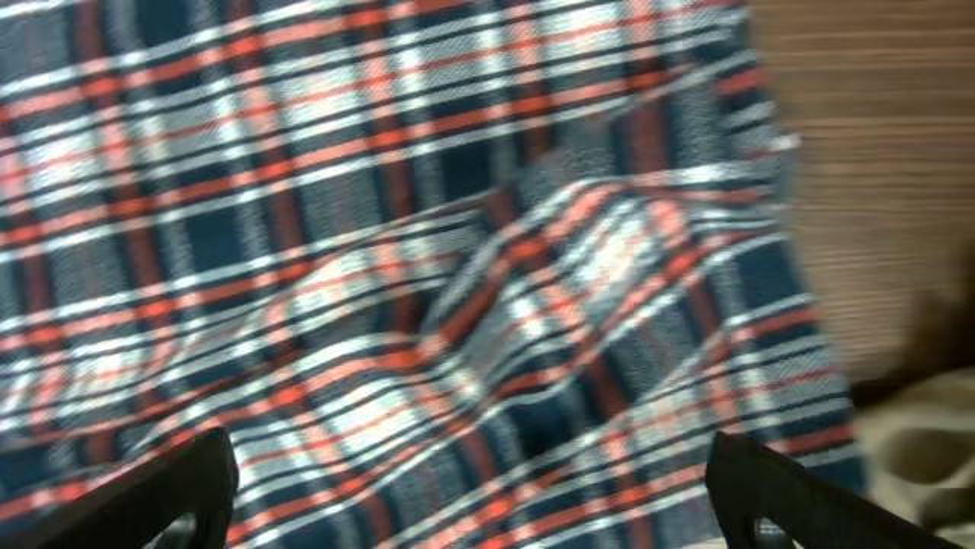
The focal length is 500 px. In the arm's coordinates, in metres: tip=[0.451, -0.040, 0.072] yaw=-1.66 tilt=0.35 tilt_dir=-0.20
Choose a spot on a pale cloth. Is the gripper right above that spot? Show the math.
Pale cloth: at (914, 443)
Spot straight below the gripper: (473, 354)
Gap right in the picture: about 0.148 m
Gap up in the picture: about -0.027 m
Picture right, in the arm's axes = (cos(yaw), sin(yaw)) = (cos(-1.66), sin(-1.66)) = (-0.089, -0.996)
Picture up, in the arm's axes = (-sin(yaw), cos(yaw)) = (0.996, -0.089)
Move = gap right * picture right + gap up * picture up = 0.148 * (-0.089, -0.996) + (-0.027) * (0.996, -0.089) = (-0.040, -0.145) m
Goal = tip + move = (0.451, -0.040) + (-0.040, -0.145) = (0.411, -0.185) m
Distance to move = sqrt((-0.040)^2 + (-0.145)^2) = 0.150 m
Lined up (within 0.02 m)? 0.150 >= 0.02, so no
